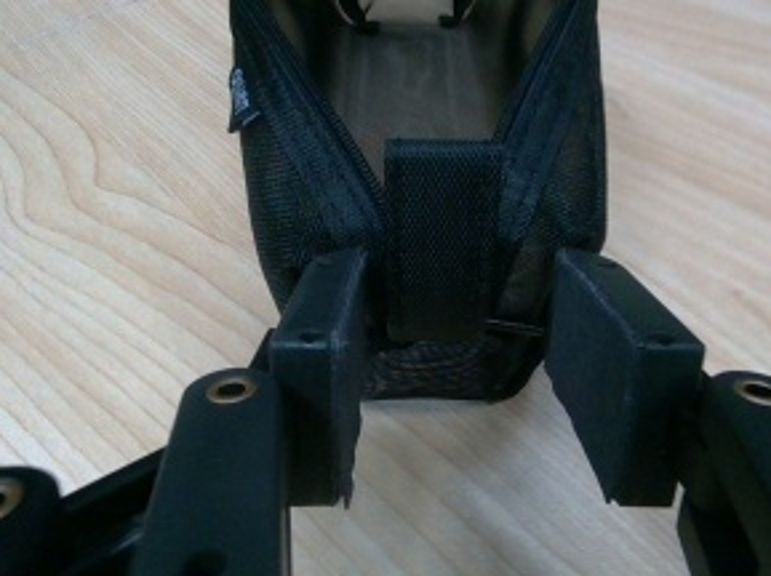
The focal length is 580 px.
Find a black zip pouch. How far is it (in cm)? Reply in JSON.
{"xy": [417, 89], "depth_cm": 23.8}
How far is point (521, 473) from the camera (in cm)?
14.2
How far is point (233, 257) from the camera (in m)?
0.187
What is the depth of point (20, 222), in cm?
19.9
